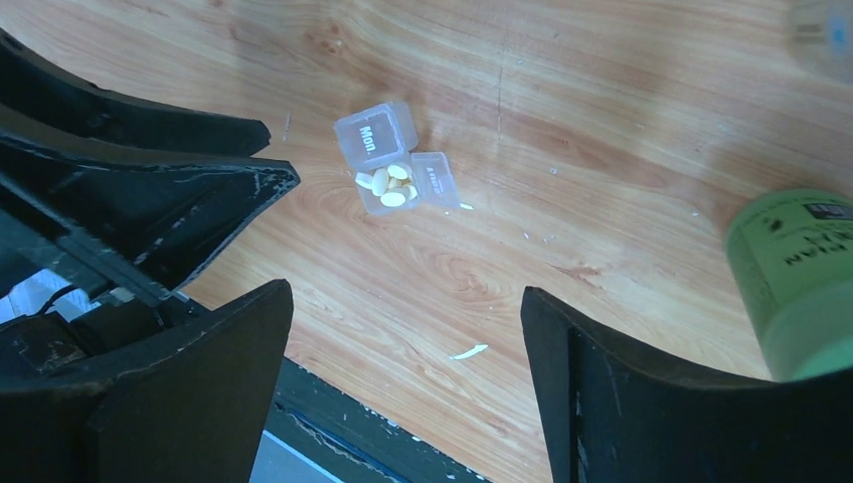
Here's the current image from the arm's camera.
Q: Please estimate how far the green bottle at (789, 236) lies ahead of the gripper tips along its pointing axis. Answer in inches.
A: around 0.7 inches
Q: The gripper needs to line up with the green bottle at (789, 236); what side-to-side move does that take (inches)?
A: right 5.4 inches
